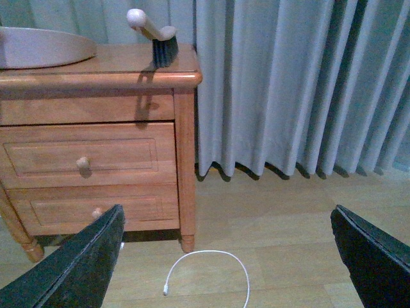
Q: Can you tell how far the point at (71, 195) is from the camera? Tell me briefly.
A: Depth: 21.8 inches.
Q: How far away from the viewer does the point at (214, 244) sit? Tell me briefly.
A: 30.3 inches from the camera.
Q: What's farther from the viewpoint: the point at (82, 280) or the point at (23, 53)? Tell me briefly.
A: Looks like the point at (23, 53).
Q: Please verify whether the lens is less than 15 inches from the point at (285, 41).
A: No.
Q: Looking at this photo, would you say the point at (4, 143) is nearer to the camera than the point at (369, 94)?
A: Yes.
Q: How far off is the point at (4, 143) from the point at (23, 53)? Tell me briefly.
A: Around 6.9 inches.
